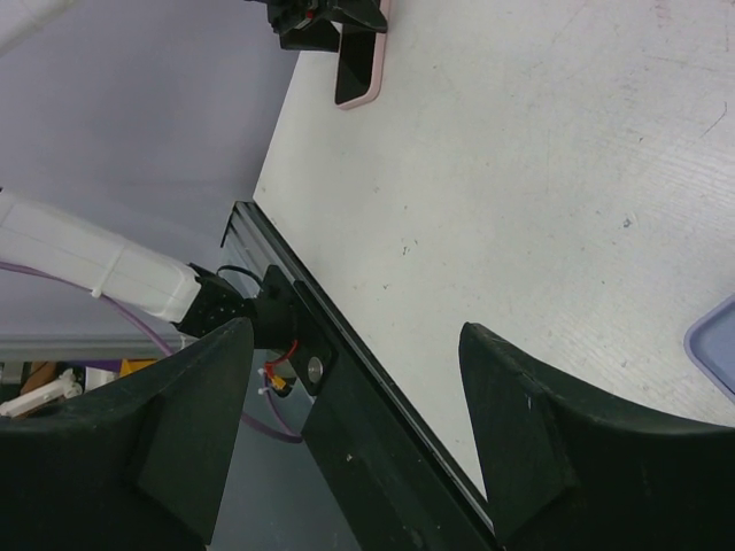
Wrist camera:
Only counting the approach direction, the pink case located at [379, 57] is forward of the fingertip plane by 16 in.
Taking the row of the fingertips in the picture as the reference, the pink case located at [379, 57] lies above it.
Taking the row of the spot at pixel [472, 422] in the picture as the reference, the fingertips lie above it.
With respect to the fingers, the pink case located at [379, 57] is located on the right.
